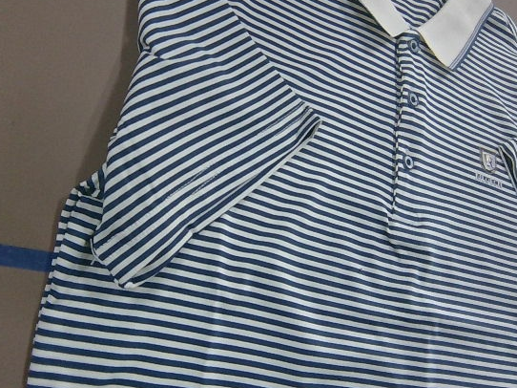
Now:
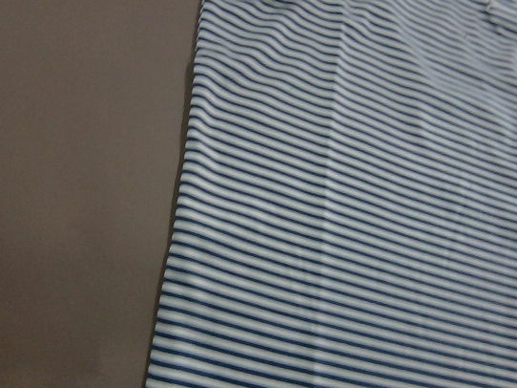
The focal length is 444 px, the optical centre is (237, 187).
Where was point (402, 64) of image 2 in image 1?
[286, 328]
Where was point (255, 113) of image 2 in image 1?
out of view
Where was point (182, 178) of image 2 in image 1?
out of view
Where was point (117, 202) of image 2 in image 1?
out of view
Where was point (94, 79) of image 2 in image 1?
out of view
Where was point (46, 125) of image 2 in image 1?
out of view
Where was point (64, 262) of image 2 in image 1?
out of view
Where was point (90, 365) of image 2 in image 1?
out of view
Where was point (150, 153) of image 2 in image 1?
out of view
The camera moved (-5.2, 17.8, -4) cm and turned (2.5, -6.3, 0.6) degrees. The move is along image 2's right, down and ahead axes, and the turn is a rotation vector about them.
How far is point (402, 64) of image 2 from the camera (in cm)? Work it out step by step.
Same point in image 1: (286, 328)
Lens distortion: small
Without the rotation = (286, 328) rotated by (-2.5, 6.3, -0.6) degrees = (339, 352)
Shift in y = 352 - 64 = 288 px
Pixels from centre = 352 - 187 = 165 px
Depth = (focal length · move down - pixels from centre · move ahead) / shift = (444 · 17.8 - 165 · (-4)) / 288 = (7903.2 - (-660)) / 288 = 8563.2 / 288 = 29.7 cm
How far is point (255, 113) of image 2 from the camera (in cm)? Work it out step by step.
Same point in image 1: out of view, so can't triangulate
Depth by eye ≈ 25.1 cm
